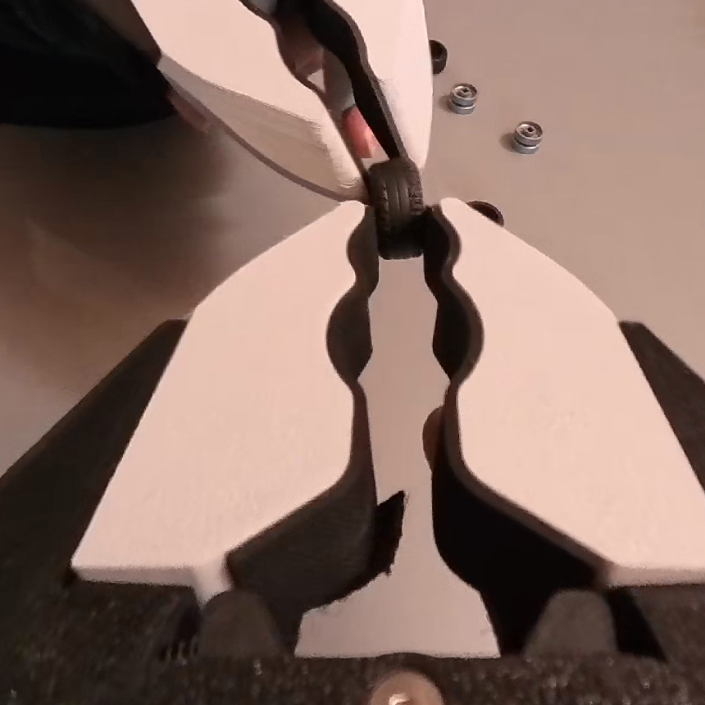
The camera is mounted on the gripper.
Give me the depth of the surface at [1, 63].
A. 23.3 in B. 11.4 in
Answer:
B
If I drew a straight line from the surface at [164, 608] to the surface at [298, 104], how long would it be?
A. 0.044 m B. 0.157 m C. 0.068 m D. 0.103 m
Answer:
D
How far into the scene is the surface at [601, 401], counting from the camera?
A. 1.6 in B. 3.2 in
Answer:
B
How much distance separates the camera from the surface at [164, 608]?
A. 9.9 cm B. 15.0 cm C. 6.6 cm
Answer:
C
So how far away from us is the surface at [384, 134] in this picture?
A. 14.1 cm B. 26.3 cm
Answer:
A
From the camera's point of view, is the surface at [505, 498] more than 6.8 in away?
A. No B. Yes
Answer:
A
